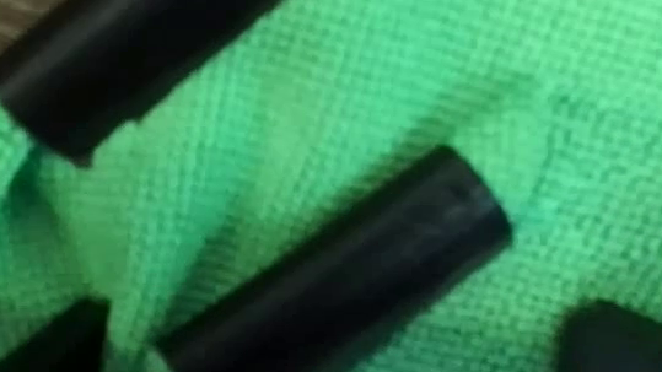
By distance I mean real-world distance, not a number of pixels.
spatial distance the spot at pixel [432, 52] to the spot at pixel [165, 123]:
3.9 centimeters
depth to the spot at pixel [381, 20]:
12.6 centimeters
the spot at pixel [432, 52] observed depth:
13.0 centimeters
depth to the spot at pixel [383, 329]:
13.3 centimeters
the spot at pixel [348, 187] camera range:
13.3 centimeters
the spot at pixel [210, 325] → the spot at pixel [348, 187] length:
2.8 centimeters
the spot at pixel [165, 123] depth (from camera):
12.4 centimeters
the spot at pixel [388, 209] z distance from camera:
12.9 centimeters
